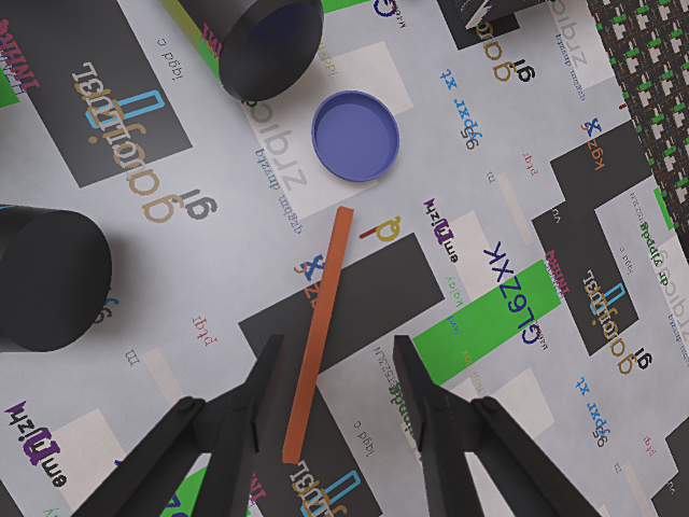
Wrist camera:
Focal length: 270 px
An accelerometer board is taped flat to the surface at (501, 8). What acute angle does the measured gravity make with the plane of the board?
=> 0°.
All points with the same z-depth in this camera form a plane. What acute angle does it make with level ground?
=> 12°.
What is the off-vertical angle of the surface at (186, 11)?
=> 26°.
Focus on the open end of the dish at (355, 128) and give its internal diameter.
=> 6 centimeters.
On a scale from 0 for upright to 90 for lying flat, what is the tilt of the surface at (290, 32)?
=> 0°.
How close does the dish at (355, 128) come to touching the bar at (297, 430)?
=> 2 centimeters.
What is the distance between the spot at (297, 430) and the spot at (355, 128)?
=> 20 centimeters.
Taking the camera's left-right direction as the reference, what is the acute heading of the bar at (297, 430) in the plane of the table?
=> 77°.
